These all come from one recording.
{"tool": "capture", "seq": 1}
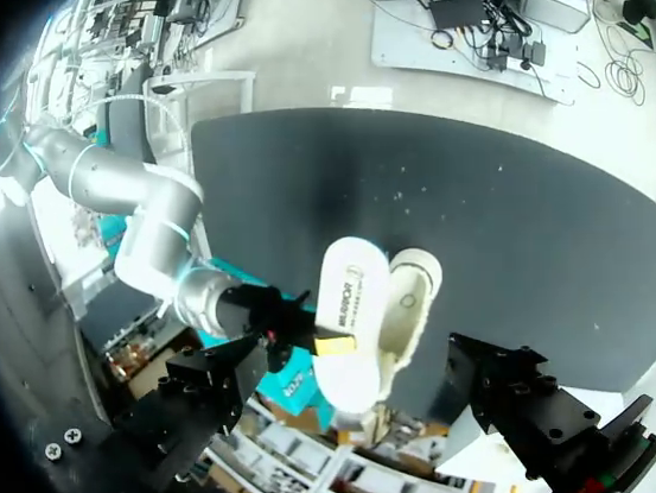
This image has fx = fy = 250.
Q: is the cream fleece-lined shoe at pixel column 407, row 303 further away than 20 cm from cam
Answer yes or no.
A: Yes
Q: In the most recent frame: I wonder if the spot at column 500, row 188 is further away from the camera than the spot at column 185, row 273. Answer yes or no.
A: No
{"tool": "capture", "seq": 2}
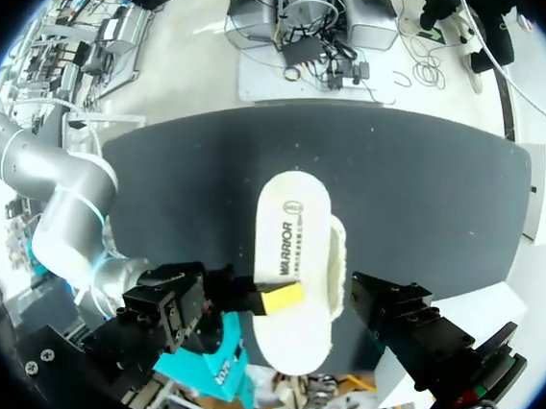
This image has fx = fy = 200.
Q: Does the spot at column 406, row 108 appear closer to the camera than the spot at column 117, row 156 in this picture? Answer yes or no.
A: No
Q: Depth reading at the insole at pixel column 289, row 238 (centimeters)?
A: 17.9
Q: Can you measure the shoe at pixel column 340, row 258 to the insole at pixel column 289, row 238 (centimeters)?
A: 13.9
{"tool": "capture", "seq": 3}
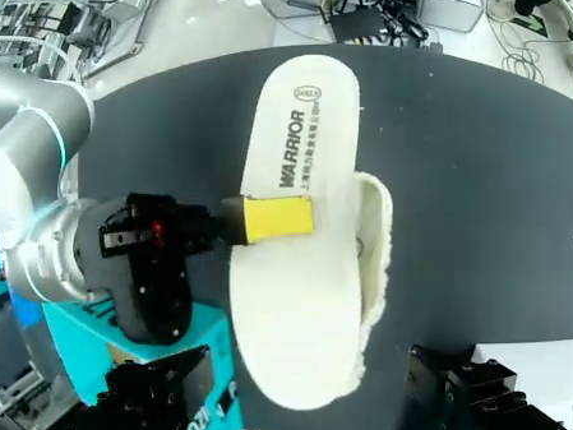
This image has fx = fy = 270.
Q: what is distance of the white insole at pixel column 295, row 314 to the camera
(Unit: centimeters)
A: 15.7
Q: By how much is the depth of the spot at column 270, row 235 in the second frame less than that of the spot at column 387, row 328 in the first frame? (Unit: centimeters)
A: 22.4
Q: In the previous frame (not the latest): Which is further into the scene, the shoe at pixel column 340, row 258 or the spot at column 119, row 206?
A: spot at column 119, row 206
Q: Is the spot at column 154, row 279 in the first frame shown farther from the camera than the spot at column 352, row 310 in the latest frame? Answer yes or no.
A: Yes
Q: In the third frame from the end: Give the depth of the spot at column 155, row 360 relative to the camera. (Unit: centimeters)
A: 290.0
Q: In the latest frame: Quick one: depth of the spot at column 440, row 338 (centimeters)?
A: 28.9
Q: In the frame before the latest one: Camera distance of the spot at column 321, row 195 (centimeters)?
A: 17.0
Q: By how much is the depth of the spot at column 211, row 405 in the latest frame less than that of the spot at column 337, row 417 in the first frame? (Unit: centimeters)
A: 151.7
